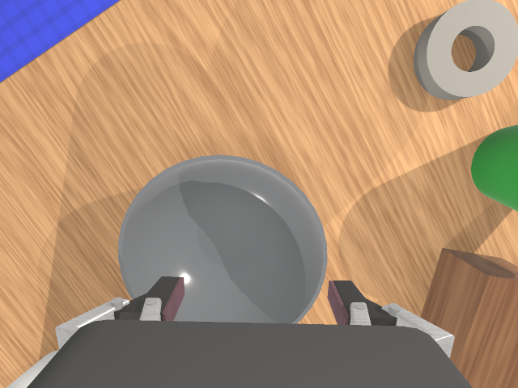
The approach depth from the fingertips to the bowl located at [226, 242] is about 0.108 meters.
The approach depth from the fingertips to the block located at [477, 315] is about 0.054 meters.
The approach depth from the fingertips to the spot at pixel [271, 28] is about 0.123 meters.
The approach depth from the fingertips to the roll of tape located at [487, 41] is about 0.109 meters.
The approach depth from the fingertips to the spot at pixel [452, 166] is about 0.116 meters.
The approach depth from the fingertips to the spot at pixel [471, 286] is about 0.067 meters.
